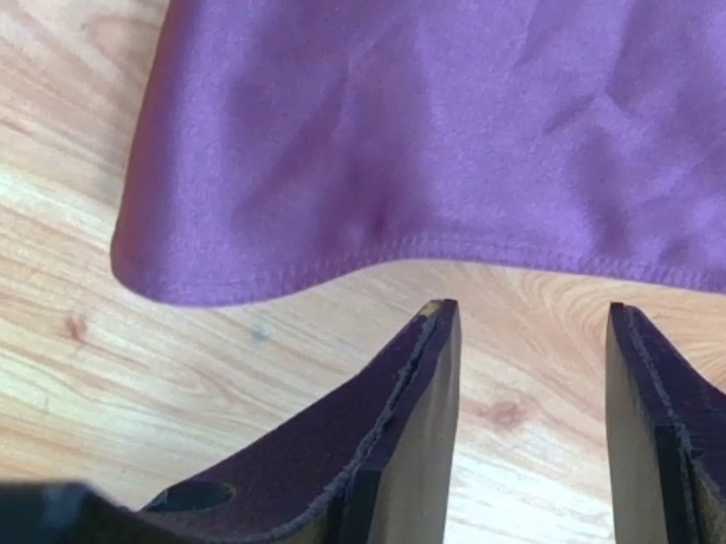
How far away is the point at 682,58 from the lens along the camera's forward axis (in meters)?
0.213

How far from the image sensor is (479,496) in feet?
1.066

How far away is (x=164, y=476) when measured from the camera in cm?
29.1

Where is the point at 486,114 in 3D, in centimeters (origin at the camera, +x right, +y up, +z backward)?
(3.0, 3.8, -21.7)

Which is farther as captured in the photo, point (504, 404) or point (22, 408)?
point (504, 404)

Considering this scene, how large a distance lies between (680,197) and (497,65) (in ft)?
0.240

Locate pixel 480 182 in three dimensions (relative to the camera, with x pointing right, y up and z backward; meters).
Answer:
(0.031, 0.023, -0.231)

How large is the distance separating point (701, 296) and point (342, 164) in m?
0.126

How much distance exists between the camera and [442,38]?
202 mm

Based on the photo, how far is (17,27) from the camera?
0.191 metres

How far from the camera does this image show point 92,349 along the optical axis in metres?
0.252

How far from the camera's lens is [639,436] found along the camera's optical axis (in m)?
0.094

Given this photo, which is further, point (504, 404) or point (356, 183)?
point (504, 404)

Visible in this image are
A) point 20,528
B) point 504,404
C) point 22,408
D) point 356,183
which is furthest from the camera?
point 504,404

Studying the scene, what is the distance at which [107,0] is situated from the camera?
189mm

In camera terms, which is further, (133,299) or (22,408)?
(22,408)

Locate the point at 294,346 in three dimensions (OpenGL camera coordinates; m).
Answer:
(-0.017, -0.020, -0.262)

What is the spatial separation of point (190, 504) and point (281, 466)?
1.2 cm

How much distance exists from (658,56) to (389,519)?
0.169 m

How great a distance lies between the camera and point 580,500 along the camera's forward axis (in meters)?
0.337

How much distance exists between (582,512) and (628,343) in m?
0.246

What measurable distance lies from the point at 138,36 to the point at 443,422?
11.8 cm

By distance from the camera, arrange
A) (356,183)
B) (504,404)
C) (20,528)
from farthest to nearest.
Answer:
(504,404) → (356,183) → (20,528)
